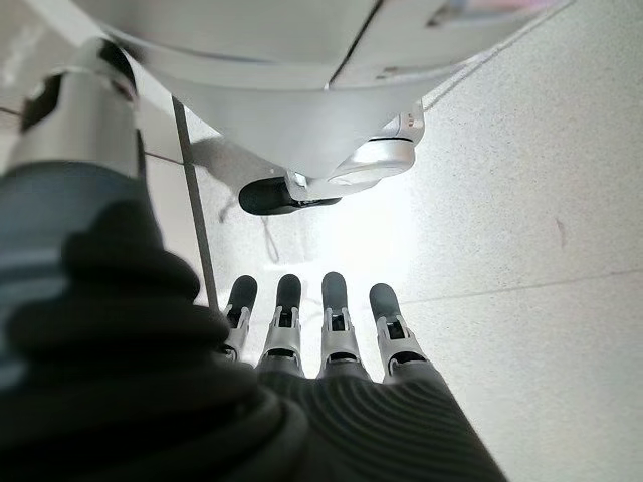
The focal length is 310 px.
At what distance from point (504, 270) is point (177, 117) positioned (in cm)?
63.5

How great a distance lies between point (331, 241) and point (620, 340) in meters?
0.559

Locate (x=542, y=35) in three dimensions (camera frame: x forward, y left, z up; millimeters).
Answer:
(583, -433, 336)

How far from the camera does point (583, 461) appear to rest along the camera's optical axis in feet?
2.000

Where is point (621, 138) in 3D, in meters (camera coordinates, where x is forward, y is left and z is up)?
(0.583, -0.577, 0.152)

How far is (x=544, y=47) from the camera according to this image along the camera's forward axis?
22.94 inches

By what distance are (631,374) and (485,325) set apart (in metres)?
0.280

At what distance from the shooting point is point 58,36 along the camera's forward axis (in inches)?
10.71

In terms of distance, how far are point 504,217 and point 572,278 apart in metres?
0.165

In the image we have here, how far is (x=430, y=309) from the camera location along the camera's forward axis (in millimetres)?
604

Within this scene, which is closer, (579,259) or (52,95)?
(52,95)

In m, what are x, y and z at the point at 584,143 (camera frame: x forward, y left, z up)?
(0.585, -0.511, 0.143)

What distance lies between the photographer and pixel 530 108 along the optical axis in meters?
0.585

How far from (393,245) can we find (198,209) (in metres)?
0.367

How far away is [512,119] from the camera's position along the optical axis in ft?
1.923

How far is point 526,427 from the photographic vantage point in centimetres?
61.0

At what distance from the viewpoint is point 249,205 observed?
1.793 ft

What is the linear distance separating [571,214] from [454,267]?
225 mm

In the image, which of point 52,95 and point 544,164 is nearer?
point 52,95

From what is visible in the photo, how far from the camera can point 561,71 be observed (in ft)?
1.912

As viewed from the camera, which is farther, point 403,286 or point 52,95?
point 403,286
